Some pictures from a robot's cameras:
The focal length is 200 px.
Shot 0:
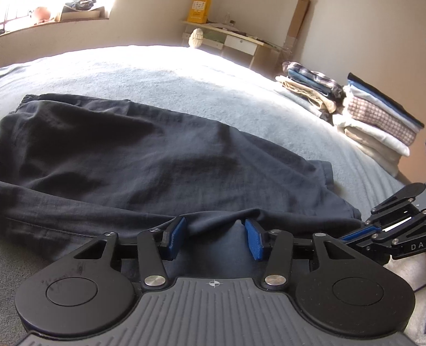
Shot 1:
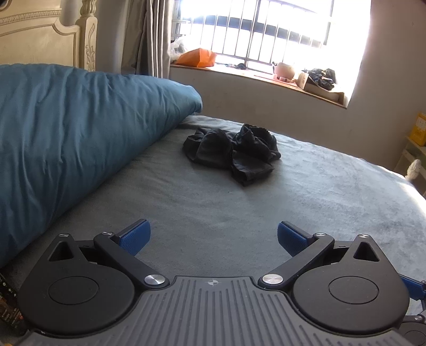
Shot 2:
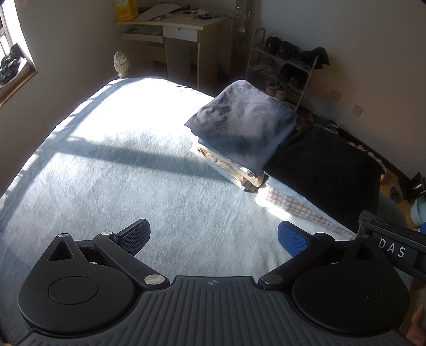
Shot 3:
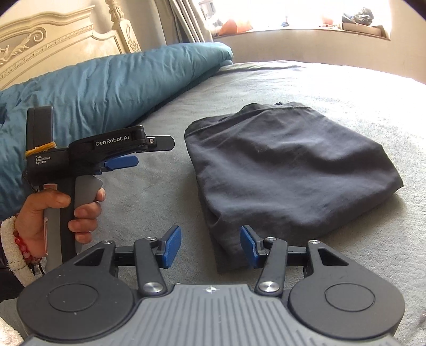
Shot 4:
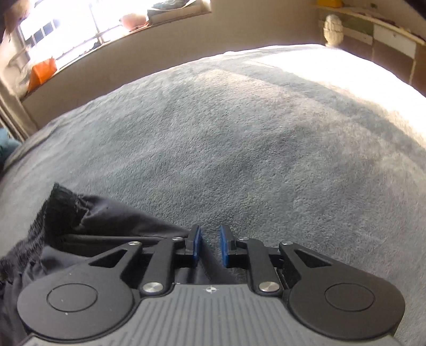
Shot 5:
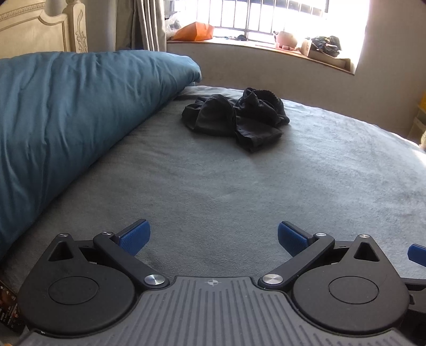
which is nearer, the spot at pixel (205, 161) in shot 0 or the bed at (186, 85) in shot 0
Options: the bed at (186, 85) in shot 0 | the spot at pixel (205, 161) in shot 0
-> the spot at pixel (205, 161) in shot 0
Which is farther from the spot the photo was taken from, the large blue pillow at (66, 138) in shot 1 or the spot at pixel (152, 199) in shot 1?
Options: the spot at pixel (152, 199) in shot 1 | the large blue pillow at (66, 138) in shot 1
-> the spot at pixel (152, 199) in shot 1
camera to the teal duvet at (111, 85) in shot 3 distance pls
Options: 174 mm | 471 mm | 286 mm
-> 471 mm
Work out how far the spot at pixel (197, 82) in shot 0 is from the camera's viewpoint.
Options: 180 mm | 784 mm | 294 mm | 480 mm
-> 480 mm
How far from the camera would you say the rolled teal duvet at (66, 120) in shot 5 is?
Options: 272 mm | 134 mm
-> 272 mm
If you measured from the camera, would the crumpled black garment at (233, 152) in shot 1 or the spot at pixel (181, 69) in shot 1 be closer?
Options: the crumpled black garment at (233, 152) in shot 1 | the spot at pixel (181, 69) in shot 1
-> the crumpled black garment at (233, 152) in shot 1
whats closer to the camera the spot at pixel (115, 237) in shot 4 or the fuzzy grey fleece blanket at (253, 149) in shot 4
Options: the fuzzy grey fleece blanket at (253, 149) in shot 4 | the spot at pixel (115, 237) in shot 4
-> the spot at pixel (115, 237) in shot 4
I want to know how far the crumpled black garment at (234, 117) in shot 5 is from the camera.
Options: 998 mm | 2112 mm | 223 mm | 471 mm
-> 471 mm
